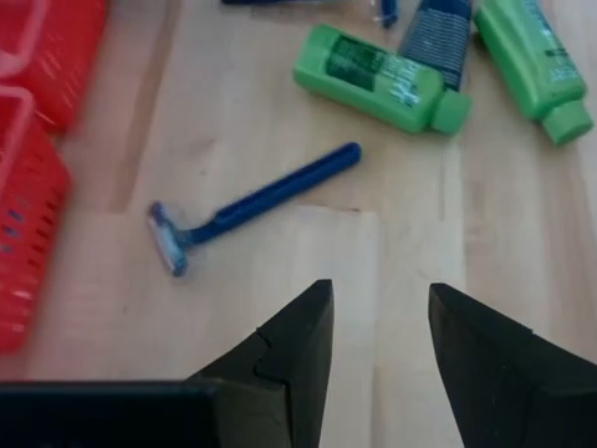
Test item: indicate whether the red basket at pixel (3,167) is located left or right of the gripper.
Left.

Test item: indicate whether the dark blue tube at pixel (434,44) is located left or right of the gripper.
Right.

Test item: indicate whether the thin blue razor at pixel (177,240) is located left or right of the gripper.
Left.

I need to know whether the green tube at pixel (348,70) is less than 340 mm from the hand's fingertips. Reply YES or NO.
YES.

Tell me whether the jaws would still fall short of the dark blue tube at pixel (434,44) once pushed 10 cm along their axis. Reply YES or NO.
YES.

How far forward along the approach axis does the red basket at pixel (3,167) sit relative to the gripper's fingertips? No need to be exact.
0.05 m.

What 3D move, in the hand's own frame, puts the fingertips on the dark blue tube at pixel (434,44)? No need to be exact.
Right by 0.04 m, then up by 0.08 m, then forward by 0.17 m.

